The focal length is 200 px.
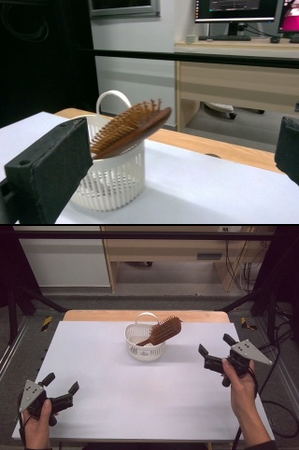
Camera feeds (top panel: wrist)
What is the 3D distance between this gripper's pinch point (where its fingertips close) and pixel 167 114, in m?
0.142

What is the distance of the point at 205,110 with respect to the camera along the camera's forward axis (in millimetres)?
2080

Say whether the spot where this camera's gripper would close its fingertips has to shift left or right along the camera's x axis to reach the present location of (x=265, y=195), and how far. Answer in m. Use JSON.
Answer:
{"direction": "right", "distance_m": 0.169}

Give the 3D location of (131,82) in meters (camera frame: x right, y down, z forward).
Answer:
(-0.149, -0.247, 1.721)

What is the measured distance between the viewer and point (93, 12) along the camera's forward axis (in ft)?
5.294

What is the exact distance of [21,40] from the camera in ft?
4.461

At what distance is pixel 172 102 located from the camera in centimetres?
159.4

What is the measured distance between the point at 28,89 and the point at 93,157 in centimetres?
141.1

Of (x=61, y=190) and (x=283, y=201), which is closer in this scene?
(x=61, y=190)

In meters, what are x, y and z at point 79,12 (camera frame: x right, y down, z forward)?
(-0.478, -0.688, 1.436)

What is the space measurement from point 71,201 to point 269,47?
1260 millimetres

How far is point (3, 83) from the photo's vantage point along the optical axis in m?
1.331

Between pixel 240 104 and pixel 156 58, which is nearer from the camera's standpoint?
pixel 156 58

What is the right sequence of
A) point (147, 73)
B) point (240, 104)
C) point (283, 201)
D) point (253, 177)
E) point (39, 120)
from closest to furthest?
point (283, 201) < point (253, 177) < point (39, 120) < point (240, 104) < point (147, 73)

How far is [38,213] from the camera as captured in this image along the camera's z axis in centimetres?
6.3

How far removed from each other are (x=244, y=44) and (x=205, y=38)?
33.9cm

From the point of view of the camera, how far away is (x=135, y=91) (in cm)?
173.7

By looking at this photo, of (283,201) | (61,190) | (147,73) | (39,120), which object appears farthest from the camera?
(147,73)

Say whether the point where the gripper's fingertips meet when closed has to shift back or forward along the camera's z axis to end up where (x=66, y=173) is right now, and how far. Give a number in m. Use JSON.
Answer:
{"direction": "back", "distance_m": 0.034}

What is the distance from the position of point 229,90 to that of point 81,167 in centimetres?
141.9

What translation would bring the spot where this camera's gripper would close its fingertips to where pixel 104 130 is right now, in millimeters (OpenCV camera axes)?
(-76, 17, 159)

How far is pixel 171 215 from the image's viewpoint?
11.51 inches

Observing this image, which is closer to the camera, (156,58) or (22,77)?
(156,58)

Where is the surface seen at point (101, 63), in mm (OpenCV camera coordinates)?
(-419, -424, 1824)

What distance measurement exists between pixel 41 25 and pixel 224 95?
134.9 cm

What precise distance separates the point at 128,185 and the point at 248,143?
4.737 feet

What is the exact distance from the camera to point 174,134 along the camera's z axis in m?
0.542
